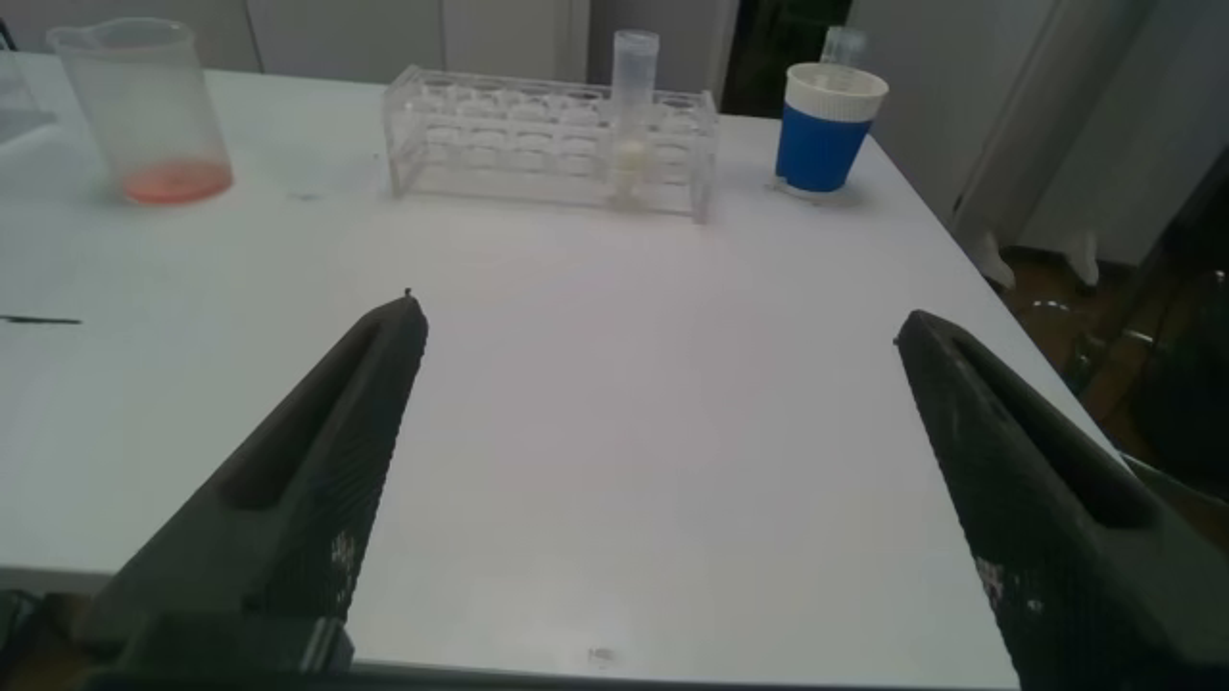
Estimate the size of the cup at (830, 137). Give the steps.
Physical span ≈ 9.9 cm
Edges: (823, 193), (840, 65)
Span in the image = √((840 − 823)² + (193 − 65)²) = 129 px
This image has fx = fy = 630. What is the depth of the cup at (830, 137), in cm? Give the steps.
Distance = focal length × physical span ÷ span in the image = 630 × 9.9 ÷ 129 = 48.3 cm
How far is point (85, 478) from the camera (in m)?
0.26
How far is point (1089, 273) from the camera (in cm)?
175.4
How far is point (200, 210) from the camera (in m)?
0.43
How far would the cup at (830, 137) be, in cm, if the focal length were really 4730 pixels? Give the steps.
Distance = focal length × physical span ÷ span in the image = 4730 × 9.9 ÷ 129 = 363.0 cm
